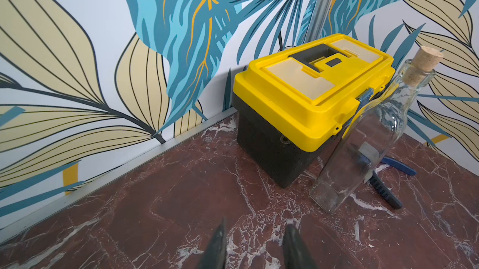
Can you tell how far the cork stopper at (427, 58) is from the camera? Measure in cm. Somewhere near 20 centimetres.
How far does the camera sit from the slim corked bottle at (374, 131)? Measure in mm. 247 millimetres or so.
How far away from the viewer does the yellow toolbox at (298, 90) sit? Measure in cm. I'd say 29 centimetres.
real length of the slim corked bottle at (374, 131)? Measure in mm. 269 millimetres, roughly.
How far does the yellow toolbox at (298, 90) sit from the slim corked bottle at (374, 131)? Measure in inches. About 4 inches, straight-line.
